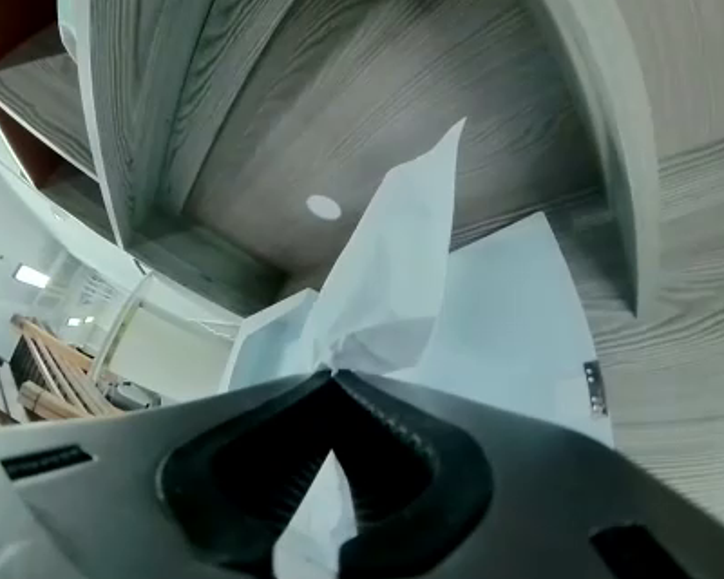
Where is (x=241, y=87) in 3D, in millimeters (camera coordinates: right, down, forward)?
(-113, -190, 198)

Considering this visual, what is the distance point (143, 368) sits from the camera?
868 millimetres

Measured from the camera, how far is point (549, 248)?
221 mm

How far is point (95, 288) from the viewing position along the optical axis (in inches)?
140.62

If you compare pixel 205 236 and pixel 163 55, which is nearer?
pixel 163 55

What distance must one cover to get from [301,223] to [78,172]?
0.47 m

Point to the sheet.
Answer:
(400,256)

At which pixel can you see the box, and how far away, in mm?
(534, 330), 213 mm

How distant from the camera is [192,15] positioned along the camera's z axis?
4.32 inches

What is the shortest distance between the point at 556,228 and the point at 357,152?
0.21 metres

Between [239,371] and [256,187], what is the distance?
0.32 metres

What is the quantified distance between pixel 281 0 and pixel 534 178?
263 millimetres

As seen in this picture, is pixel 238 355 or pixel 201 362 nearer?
pixel 238 355

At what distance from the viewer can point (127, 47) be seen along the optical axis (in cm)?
8.2

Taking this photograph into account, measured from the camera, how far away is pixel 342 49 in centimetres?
15.6

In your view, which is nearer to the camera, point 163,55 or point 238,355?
point 163,55

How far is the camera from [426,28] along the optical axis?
13.1cm

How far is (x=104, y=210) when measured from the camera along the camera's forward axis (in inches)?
14.66

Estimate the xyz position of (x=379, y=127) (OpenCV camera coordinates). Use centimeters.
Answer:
(1.9, -14.5, 21.9)
